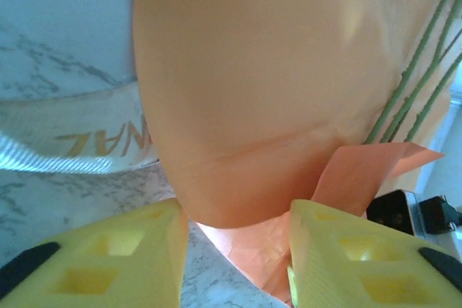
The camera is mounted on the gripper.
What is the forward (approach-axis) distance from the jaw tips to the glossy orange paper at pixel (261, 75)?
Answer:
4.3 centimetres
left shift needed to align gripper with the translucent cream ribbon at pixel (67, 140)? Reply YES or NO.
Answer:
YES
